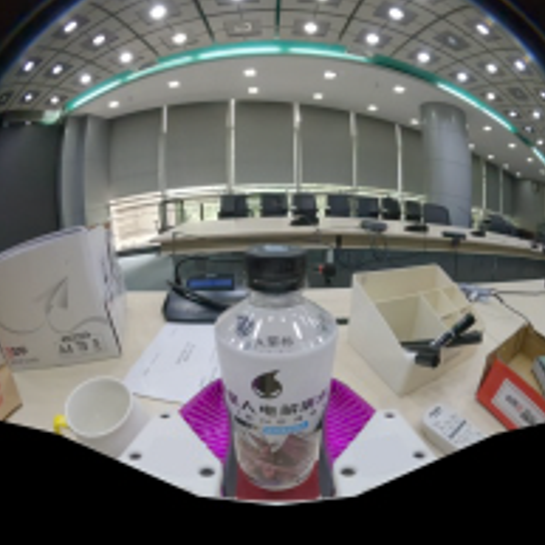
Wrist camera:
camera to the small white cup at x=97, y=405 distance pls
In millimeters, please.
177 mm
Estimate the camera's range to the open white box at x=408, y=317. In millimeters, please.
351 mm
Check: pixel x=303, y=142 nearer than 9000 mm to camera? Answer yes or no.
yes
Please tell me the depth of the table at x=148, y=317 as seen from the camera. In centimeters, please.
49.1 cm
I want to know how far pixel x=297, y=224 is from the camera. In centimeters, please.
178.9 cm
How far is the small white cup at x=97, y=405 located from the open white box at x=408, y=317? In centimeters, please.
44.5 cm
